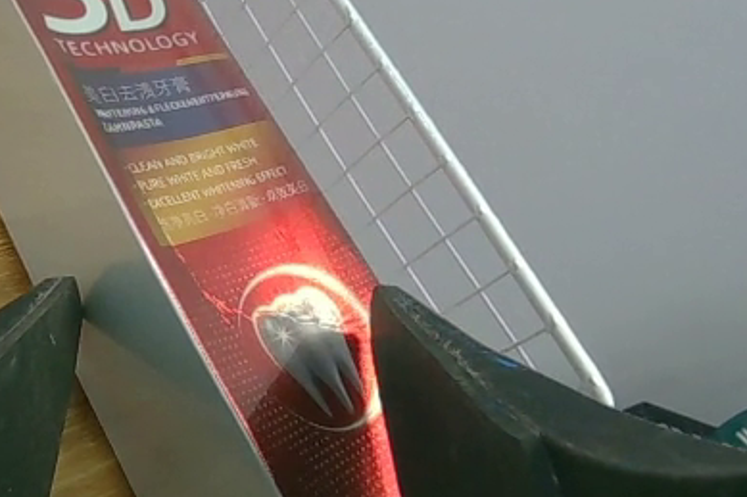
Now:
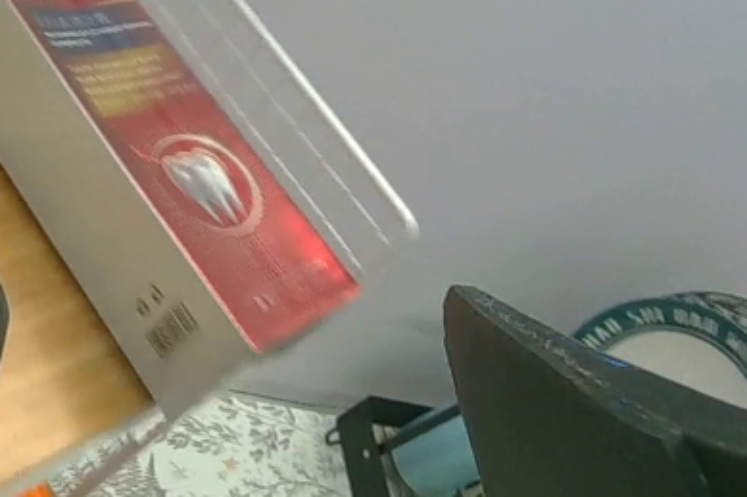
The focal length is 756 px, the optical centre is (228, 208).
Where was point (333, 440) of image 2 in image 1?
out of view
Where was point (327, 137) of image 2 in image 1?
[486, 260]
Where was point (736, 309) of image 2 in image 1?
out of view
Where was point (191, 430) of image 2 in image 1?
out of view
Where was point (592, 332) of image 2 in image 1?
out of view
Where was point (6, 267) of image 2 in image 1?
hidden
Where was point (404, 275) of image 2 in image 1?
hidden
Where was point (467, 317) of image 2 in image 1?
on the gripper
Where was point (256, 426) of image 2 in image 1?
out of view
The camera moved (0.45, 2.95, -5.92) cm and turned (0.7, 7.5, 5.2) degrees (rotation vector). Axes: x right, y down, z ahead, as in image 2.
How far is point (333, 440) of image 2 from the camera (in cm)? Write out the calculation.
Same point in image 1: out of view, so can't triangulate
Depth ≈ 81.5 cm
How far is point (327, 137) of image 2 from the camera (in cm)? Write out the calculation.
Same point in image 1: (486, 260)
Lens distortion: small
Corrected for the turn = (486, 260) rotated by (-0.7, -7.5, -5.2) degrees = (384, 249)
Shift in y = 249 - 137 = 112 px
Pixels from centre = 249 - 208 = 41 px
Depth = (focal length · move down - pixels from centre · move ahead) / shift = (756 · 2.95 - 41 · (-5.92)) / 112 = (2230.2 - (-242.72)) / 112 = 2472.92 / 112 = 22.1 cm
